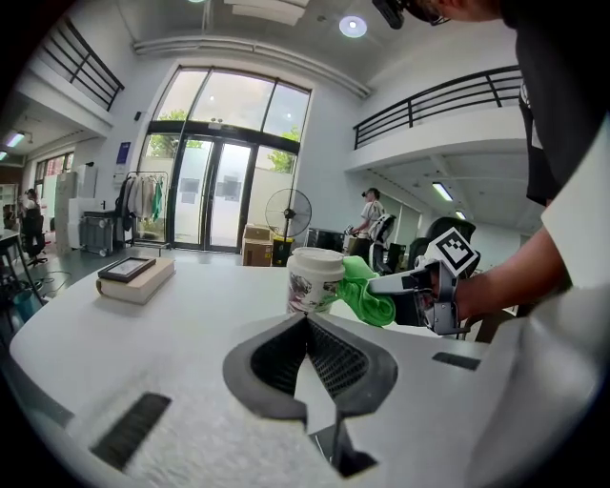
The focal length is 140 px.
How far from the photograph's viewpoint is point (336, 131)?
3.001 m

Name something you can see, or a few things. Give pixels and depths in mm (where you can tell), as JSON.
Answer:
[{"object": "cloth", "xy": [363, 293], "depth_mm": 206}, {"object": "cup", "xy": [315, 279], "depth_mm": 183}, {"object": "fan", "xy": [295, 214]}]

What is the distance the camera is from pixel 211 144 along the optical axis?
2328mm

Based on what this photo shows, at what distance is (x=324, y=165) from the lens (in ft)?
10.129

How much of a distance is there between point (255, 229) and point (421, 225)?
6344mm

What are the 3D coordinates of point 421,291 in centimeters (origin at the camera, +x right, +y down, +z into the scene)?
(18.3, 7.6, 18.2)

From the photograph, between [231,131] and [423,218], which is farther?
[423,218]

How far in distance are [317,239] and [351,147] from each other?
2.663m

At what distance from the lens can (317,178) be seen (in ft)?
10.166

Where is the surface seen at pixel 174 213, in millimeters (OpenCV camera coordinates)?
(-2668, -587, 2334)

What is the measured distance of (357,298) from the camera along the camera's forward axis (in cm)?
21.1

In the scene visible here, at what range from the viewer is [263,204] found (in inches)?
119.88

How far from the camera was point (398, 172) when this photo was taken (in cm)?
309.3

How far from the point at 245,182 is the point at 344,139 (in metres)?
2.639

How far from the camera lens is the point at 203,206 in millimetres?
2560

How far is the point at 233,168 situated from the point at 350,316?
331.4 centimetres

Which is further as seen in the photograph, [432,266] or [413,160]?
[413,160]
